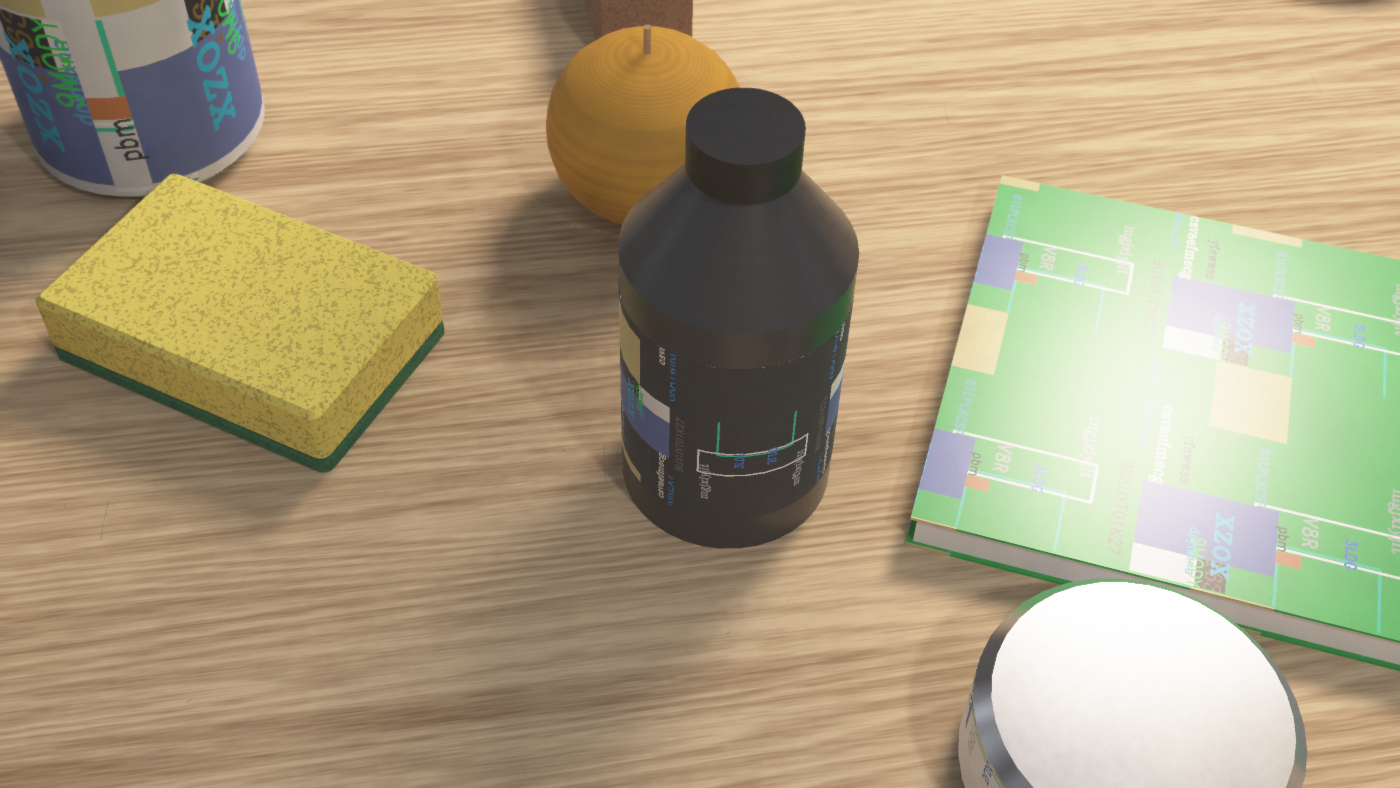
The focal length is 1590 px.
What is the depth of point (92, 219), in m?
0.565
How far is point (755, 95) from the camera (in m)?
0.404
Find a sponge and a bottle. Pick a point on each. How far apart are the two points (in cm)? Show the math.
Sponge: pixel (246, 320), depth ≈ 49.6 cm
Bottle: pixel (733, 329), depth ≈ 40.6 cm
Offset in the image plane ≈ 15.0 cm
Depth offset = 49.6 − 40.6 = 9.0 cm
Straight-line distance = √(offset in the image plane² + depth offset²) = √(15.0² + 9.0²) = 17.5 cm
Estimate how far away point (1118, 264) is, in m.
0.543
